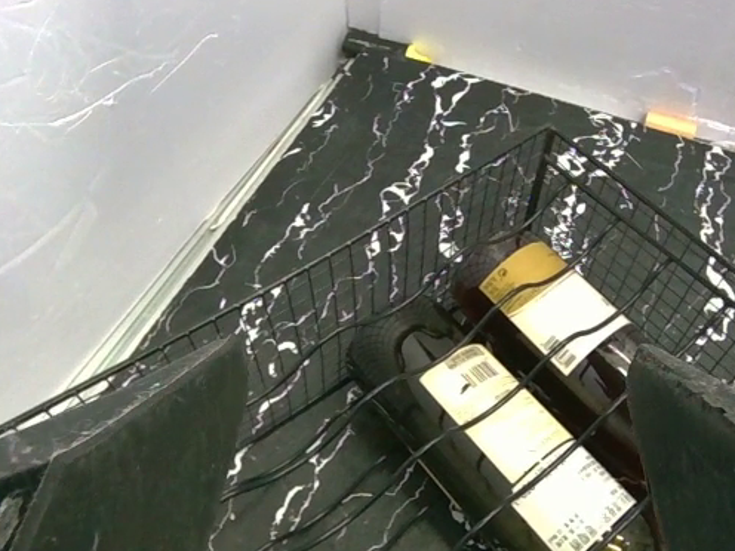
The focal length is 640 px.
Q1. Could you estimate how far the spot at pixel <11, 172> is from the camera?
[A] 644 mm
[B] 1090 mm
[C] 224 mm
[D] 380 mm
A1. D

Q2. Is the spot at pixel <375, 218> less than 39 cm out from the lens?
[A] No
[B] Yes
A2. A

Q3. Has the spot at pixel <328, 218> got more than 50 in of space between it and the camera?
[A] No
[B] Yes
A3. A

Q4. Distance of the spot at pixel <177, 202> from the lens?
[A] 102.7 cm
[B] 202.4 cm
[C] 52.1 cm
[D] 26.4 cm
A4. C

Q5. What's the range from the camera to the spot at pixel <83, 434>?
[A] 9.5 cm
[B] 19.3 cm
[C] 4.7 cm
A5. A

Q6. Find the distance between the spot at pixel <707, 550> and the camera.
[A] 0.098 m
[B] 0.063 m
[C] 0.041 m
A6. A

